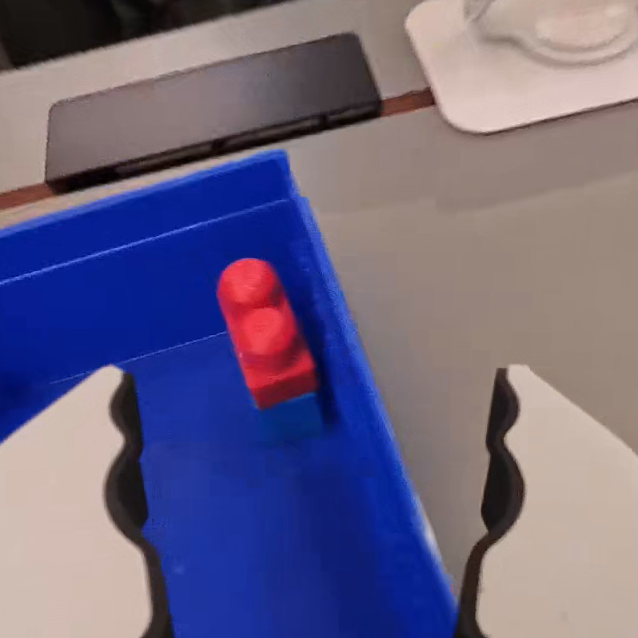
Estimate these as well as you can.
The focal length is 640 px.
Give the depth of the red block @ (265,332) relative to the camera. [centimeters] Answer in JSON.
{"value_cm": 27.8}
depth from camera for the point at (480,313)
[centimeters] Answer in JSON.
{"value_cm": 36.8}
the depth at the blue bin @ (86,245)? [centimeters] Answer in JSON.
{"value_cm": 32.4}
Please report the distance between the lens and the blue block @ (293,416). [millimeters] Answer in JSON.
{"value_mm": 313}
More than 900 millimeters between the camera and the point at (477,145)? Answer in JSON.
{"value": false}
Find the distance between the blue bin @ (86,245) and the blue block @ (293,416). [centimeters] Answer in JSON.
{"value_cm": 13.1}
